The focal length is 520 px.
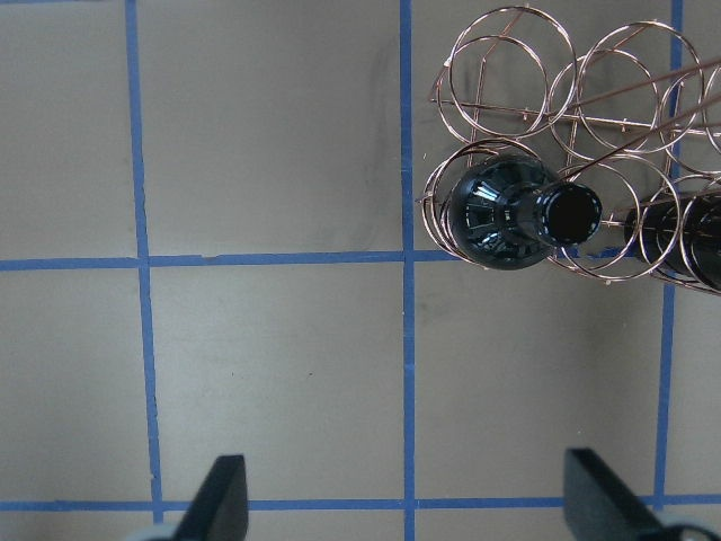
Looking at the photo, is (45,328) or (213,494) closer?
(213,494)

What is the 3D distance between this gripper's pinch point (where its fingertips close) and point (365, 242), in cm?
33.1

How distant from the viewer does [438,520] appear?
50.5cm

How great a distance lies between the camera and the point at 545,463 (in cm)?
49.7

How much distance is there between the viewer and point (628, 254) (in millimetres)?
473

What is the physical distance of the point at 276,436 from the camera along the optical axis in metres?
0.50

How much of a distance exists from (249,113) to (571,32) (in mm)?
294

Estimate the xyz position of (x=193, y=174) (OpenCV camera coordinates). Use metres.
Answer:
(-0.154, -0.088, 0.477)

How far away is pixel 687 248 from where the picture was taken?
0.36 m

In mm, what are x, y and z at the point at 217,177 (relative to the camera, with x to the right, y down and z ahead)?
(-132, -85, 476)

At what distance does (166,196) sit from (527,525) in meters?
0.46

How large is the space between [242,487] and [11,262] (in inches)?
18.08

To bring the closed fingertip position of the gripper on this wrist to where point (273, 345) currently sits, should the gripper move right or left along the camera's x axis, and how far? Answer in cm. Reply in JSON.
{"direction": "left", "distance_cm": 9.6}

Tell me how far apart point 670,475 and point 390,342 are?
297mm

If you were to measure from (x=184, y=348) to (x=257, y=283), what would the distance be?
0.09m

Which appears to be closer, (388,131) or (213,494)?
(213,494)

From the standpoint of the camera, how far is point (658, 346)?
485mm

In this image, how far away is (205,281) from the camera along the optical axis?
1.595 feet

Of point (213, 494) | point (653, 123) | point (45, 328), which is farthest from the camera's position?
point (45, 328)

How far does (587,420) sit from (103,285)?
47.1 cm

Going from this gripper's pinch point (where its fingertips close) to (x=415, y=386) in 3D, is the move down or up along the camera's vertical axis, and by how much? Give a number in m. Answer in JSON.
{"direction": "down", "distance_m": 0.051}

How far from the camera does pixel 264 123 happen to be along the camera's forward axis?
0.47 m

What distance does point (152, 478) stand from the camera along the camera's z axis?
506 mm

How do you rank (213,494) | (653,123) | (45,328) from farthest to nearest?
(45,328)
(653,123)
(213,494)

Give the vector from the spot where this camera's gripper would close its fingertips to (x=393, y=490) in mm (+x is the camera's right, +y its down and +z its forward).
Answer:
(18, 154, 343)

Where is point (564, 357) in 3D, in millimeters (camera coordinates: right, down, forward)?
(188, 81, 487)

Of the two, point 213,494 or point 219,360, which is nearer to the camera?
point 213,494
